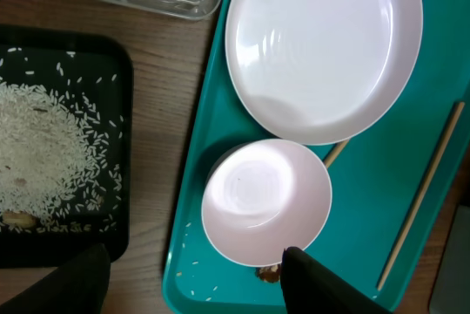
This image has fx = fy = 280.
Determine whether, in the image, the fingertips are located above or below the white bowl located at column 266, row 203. Below
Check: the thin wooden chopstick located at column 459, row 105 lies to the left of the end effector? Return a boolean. False
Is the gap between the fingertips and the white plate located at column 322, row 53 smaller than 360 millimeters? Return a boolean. True
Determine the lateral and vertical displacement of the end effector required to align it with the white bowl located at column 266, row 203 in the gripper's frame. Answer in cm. right: 7.3, down: 10.0
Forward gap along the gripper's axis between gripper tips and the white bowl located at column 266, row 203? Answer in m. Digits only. 0.174
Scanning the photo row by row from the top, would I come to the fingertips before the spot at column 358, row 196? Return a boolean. False
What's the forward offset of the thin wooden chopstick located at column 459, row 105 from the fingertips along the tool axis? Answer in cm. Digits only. 22.9
